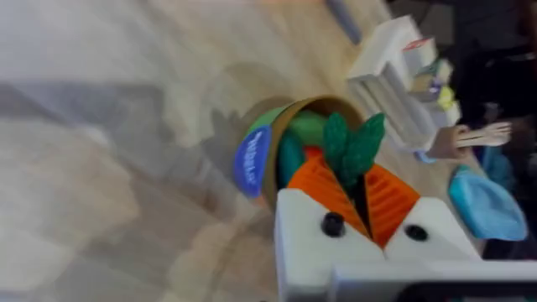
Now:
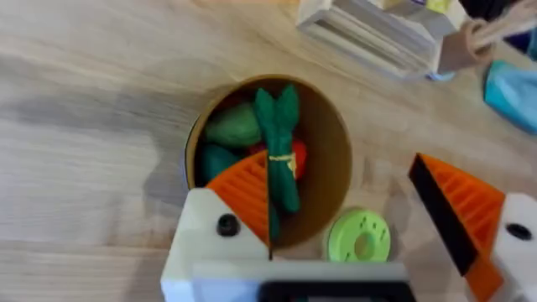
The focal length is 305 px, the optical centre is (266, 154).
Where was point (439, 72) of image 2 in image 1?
[426, 154]
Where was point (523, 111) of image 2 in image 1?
[473, 209]
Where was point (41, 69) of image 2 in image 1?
[178, 30]
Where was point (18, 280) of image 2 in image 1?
[89, 179]
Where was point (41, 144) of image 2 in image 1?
[154, 83]
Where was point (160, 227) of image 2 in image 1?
[204, 184]
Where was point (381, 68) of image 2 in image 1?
[389, 134]
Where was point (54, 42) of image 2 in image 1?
[195, 17]
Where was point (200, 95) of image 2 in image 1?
[269, 97]
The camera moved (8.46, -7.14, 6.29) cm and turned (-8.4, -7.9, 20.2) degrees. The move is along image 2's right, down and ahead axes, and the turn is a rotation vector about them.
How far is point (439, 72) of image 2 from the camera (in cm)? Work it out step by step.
Match in image 1: (426, 154)
Lens distortion: small
Without the rotation = (426, 154) rotated by (8.4, 7.9, -20.2) degrees = (469, 38)
Disparity in y = 38 - 72 = -34 px
Pixels from centre = 38 - 154 = -116 px
Depth = (focal length · move down - pixels from centre · move ahead) / disparity = (305 · (-7.14) - (-116) · 6.29) / (-34) = (-2177.7 - (-729.64)) / (-34) = -1448.06 / (-34) = 42.6 cm
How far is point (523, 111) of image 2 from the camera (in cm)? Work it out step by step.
Match in image 1: (473, 209)
Lens distortion: small
Without the rotation = (473, 209) rotated by (8.4, 7.9, -20.2) degrees = (540, 77)
Disparity in y = 77 - 111 = -34 px
Pixels from centre = 77 - 154 = -77 px
Depth = (focal length · move down - pixels from centre · move ahead) / disparity = (305 · (-7.14) - (-77) · 6.29) / (-34) = (-2177.7 - (-484.33)) / (-34) = -1693.37 / (-34) = 49.8 cm
